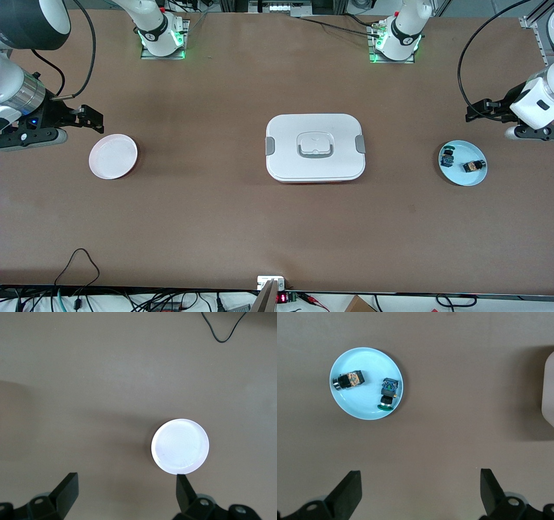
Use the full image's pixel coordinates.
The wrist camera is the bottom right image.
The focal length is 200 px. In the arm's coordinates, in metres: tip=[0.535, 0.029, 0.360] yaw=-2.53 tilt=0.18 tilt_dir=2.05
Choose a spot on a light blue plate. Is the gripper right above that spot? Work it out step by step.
Light blue plate: pixel (365, 408)
Spot straight below the gripper: (434, 382)
Offset right in the image ≈ -0.183 m
Offset up in the image ≈ -0.063 m
Image right, in the arm's axes = (cos(yaw), sin(yaw)) = (cos(-2.53), sin(-2.53)) = (-0.819, -0.574)
Image up, in the arm's axes = (-sin(yaw), cos(yaw)) = (0.574, -0.819)
Move = offset right × image right + offset up × image up = -0.183 × (-0.819, -0.574) + (-0.063) × (0.574, -0.819) = (0.114, 0.157) m
Target = tip + move = (0.535, 0.029) + (0.114, 0.157) = (0.649, 0.186) m
Length of the move = √(0.114² + 0.157²) = 0.194 m
Lined up (within 0.02 m)? 0.194 ≥ 0.02, so no
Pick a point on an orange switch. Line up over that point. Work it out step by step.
Orange switch: pixel (349, 380)
Spot straight below the gripper: (434, 382)
Offset right in the image ≈ -0.204 m
Offset up in the image ≈ 0.017 m
Image right, in the arm's axes = (cos(yaw), sin(yaw)) = (cos(-2.53), sin(-2.53)) = (-0.819, -0.574)
Image up, in the arm's axes = (-sin(yaw), cos(yaw)) = (0.574, -0.819)
Move = offset right × image right + offset up × image up = -0.204 × (-0.819, -0.574) + 0.017 × (0.574, -0.819) = (0.177, 0.103) m
Target = tip + move = (0.535, 0.029) + (0.177, 0.103) = (0.712, 0.132) m
Length of the move = √(0.177² + 0.103²) = 0.205 m
Lined up before moving (within 0.02 m)? 0.205 ≥ 0.02, so no
